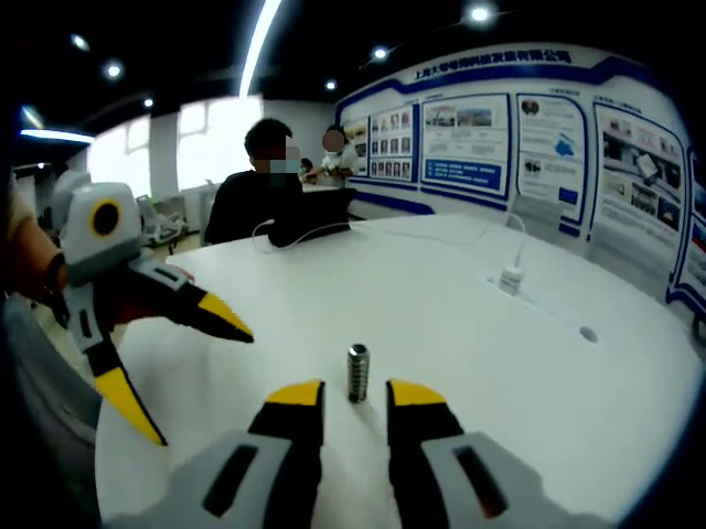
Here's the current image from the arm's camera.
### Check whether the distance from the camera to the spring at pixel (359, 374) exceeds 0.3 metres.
No.

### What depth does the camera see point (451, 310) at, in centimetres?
~28.8 centimetres.

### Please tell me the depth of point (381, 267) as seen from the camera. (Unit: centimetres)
~41.2 centimetres.

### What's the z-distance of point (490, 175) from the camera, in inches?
~71.0 inches.

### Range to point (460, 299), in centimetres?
~31.3 centimetres.

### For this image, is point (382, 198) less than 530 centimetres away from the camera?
Yes.

